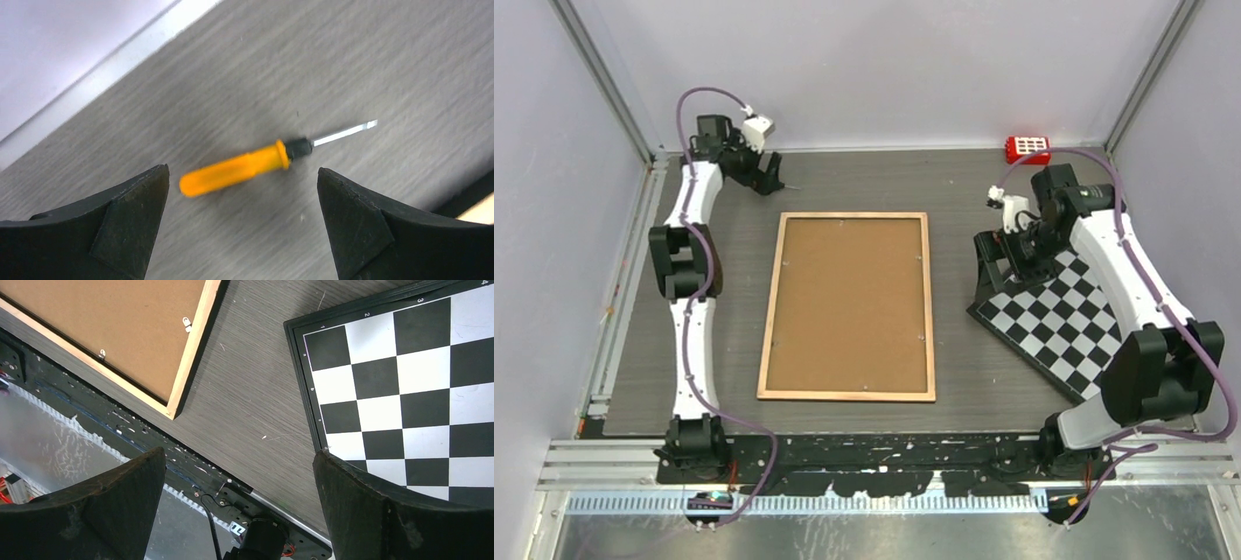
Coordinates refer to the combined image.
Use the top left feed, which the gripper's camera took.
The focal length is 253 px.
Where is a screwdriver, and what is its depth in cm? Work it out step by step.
Pixel: (245, 165)
Opposite edges: (179, 186), (376, 125)
Size in the image = √((376 - 179)² + (186 - 125)²) = 206 px
Real size ≈ 13.7 cm
Depth = focal length · real size / size in the image = 253 · 13.7 / 206 = 16.8 cm
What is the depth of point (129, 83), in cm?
17.5
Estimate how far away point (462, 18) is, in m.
0.169
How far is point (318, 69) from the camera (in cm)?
17.1
